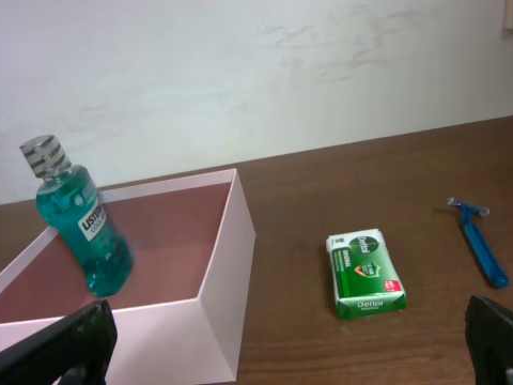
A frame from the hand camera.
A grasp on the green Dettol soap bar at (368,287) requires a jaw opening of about fifty-three millimetres.
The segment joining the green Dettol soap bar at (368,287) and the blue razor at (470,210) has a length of one hundred seventy millimetres.
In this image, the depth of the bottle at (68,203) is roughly three hundred twenty-eight millimetres.
